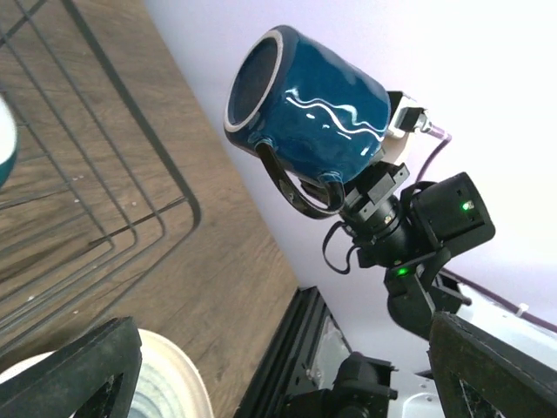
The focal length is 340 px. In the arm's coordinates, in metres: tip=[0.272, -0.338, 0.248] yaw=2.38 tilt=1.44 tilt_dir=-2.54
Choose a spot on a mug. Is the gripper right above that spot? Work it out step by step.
Mug: at (305, 104)
Spot straight below the gripper: left of the picture
Offset right in the picture ≈ -0.002 m
Offset up in the picture ≈ 0.141 m
Picture right, in the arm's axes = (cos(yaw), sin(yaw)) = (cos(2.38), sin(2.38)) = (-0.724, 0.690)
Picture up, in the arm's axes = (-sin(yaw), cos(yaw)) = (-0.690, -0.724)
Move = offset right · picture right + offset up · picture up = -0.002 · (-0.724, 0.690) + 0.141 · (-0.690, -0.724) = (-0.096, -0.103) m
Target = tip + move = (0.272, -0.338) + (-0.096, -0.103) = (0.176, -0.441) m
Distance to move = √((-0.096)² + (-0.103)²) = 0.141 m
Lined up (within 0.02 m)? 0.141 ≥ 0.02, so no
